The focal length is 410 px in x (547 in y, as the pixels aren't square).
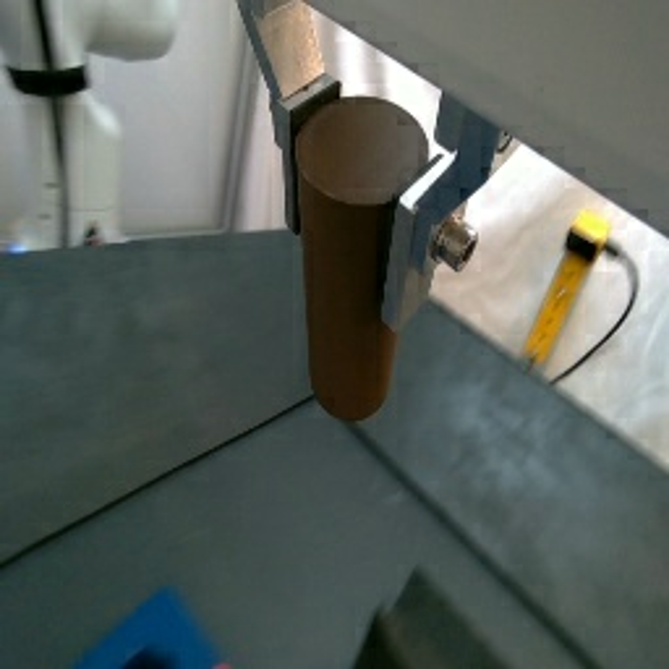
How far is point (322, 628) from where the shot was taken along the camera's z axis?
1.322 ft

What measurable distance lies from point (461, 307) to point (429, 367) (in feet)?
0.51

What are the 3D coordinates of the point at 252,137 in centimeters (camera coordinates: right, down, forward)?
(-18.2, -36.7, 99.7)

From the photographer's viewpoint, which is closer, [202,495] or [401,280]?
[401,280]

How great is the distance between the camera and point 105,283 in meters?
0.44

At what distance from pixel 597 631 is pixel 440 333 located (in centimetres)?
34.0

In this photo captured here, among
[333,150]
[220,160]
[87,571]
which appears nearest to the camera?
[333,150]

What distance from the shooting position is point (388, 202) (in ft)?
0.39

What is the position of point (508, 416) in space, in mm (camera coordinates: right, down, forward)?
(255, 84, 573)

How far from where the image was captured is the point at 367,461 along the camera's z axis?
1.951ft

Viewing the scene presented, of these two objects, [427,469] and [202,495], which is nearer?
[202,495]

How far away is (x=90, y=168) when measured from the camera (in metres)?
0.52

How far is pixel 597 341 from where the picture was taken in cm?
61.4

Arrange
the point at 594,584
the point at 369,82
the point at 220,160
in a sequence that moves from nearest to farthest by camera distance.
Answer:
1. the point at 594,584
2. the point at 369,82
3. the point at 220,160

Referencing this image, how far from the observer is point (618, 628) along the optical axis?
1.514ft

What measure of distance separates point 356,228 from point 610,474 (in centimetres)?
55.2

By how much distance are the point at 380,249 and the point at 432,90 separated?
0.70m

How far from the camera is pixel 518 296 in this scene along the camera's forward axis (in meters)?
0.68

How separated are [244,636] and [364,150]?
365 millimetres

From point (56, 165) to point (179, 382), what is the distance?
252 mm

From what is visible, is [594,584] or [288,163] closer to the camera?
[288,163]

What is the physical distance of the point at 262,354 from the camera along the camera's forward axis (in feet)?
1.93

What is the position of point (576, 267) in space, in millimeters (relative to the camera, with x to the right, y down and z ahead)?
(357, -75, 581)
